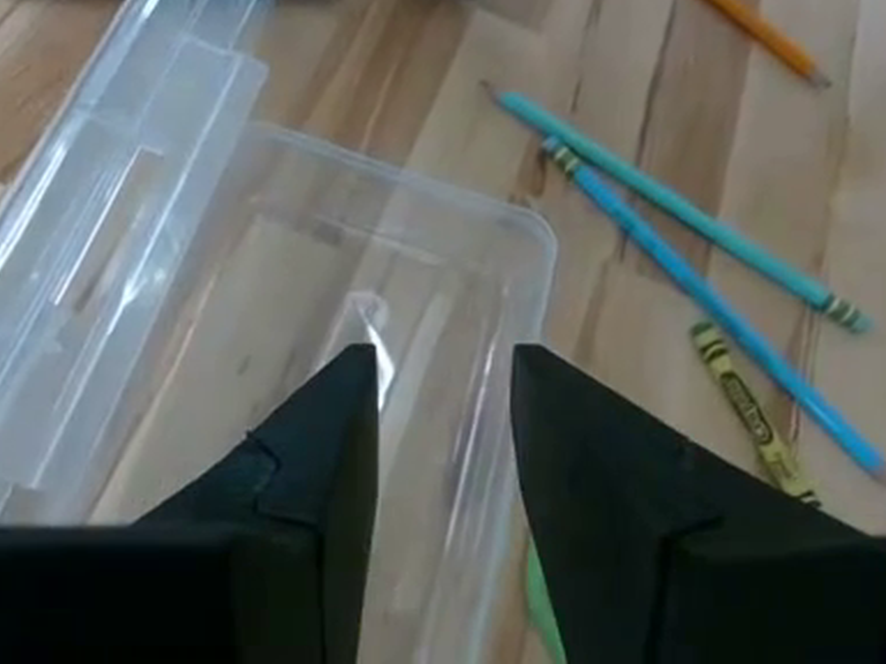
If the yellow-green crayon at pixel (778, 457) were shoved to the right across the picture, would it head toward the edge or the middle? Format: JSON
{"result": "the edge"}
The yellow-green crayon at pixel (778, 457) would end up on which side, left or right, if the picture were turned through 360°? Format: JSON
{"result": "right"}
